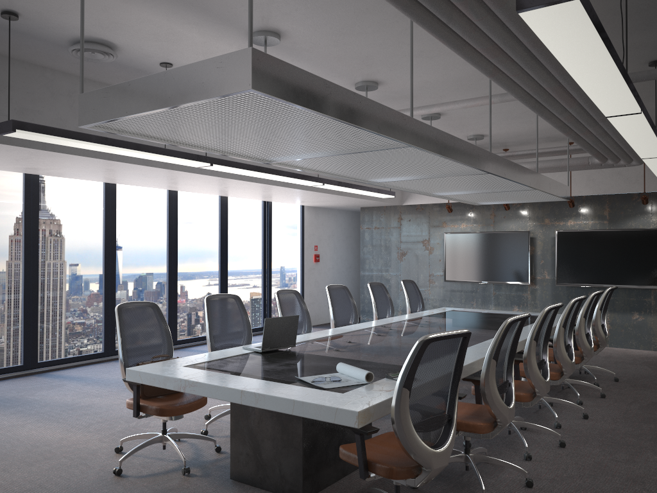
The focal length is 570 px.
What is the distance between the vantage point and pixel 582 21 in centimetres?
220

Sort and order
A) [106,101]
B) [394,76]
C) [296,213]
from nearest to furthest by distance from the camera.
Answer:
[106,101]
[394,76]
[296,213]

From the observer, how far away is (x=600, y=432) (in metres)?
4.92

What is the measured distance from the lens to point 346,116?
10.6ft

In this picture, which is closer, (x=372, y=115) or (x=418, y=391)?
(x=418, y=391)

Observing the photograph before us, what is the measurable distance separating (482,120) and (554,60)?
4.06 meters

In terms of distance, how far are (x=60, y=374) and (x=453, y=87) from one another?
5.95 m

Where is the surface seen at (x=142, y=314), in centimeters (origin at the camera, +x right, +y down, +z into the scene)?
(-147, 54, 450)

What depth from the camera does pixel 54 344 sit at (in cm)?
760

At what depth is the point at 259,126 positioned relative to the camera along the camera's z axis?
3.41 metres

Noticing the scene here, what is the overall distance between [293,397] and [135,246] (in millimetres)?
6194

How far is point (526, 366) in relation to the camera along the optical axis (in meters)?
4.39

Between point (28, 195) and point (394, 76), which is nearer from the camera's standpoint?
point (394, 76)

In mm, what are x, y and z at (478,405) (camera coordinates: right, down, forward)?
(1071, 1135, 4066)

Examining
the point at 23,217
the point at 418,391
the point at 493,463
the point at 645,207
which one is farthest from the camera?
the point at 645,207

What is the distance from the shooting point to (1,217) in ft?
23.1

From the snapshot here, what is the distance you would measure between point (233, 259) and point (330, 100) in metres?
7.56

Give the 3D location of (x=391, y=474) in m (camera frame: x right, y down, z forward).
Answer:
(0.32, 1.16, 2.90)

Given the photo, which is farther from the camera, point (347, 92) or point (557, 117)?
point (557, 117)

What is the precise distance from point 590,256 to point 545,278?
2.81ft

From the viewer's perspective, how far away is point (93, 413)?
18.0ft

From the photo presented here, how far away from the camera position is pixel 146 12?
425 centimetres

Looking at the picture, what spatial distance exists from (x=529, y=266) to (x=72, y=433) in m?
7.83
